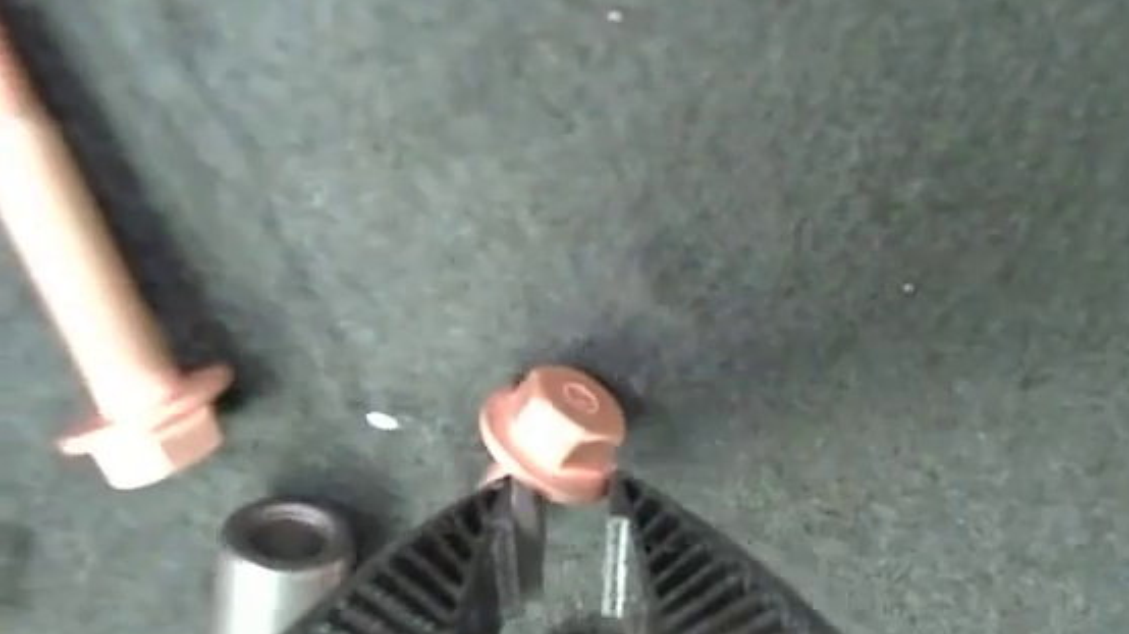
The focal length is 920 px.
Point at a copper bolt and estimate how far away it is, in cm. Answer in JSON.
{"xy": [553, 431], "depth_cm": 11.4}
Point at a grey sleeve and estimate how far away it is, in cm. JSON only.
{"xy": [272, 567], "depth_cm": 12.8}
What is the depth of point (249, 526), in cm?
13.3
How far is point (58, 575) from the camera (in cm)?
14.4
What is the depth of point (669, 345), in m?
0.127
